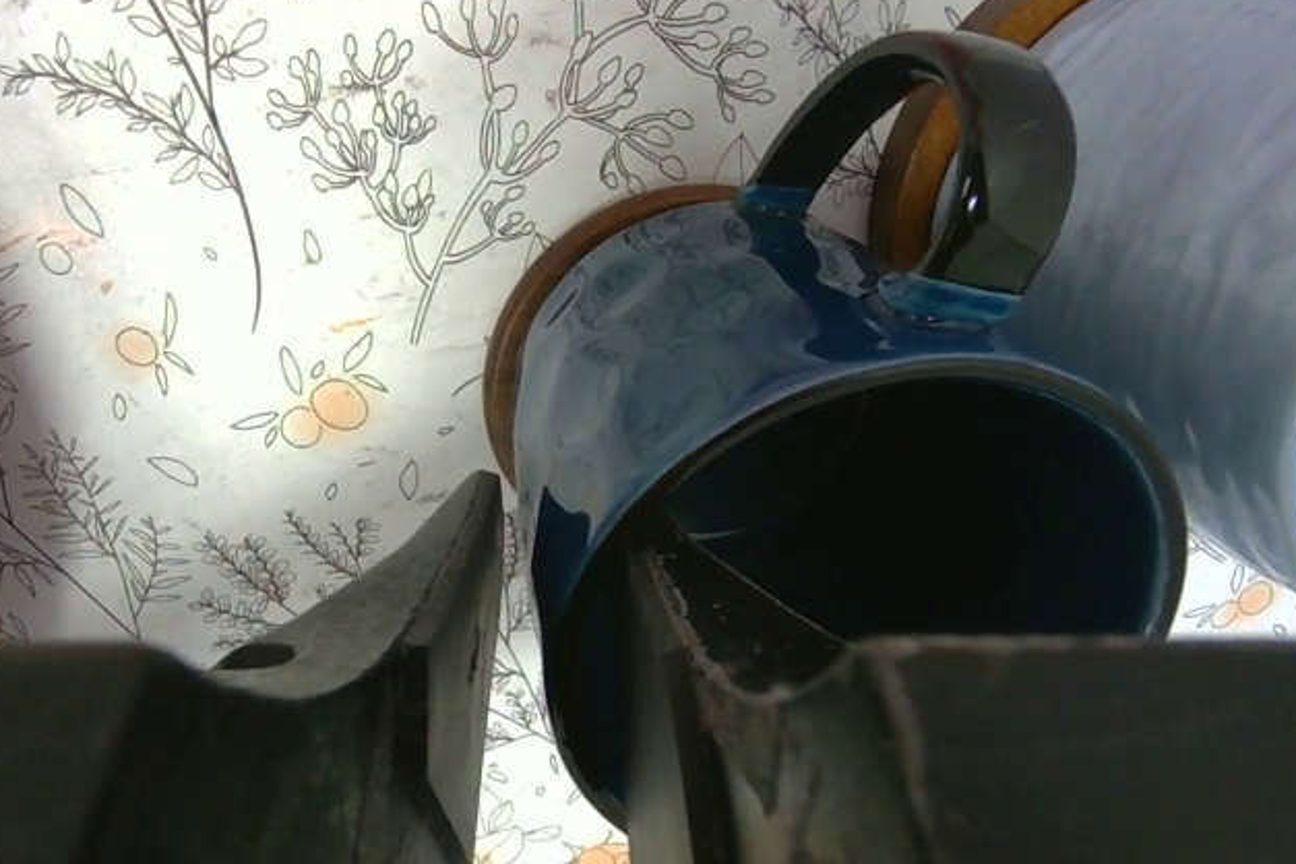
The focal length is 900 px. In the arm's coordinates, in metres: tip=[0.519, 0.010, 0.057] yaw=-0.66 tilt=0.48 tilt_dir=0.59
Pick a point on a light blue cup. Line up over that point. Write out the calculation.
Light blue cup: at (1226, 294)
Spot straight below the gripper: (551, 488)
Gap right in the image ≈ 0.089 m
Gap up in the image ≈ 0.037 m
Image right, in the arm's axes = (cos(yaw), sin(yaw)) = (cos(-0.66), sin(-0.66)) = (0.790, -0.613)
Image up, in the arm's axes = (-sin(yaw), cos(yaw)) = (0.613, 0.790)
Move = gap right × image right + gap up × image up = 0.089 × (0.790, -0.613) + 0.037 × (0.613, 0.790) = (0.093, -0.025) m
Goal = tip + move = (0.519, 0.010) + (0.093, -0.025) = (0.612, -0.015) m
Distance to move = √(0.093² + (-0.025)²) = 0.096 m
Lined up already (within 0.02 m)? 0.096 ≥ 0.02, so no
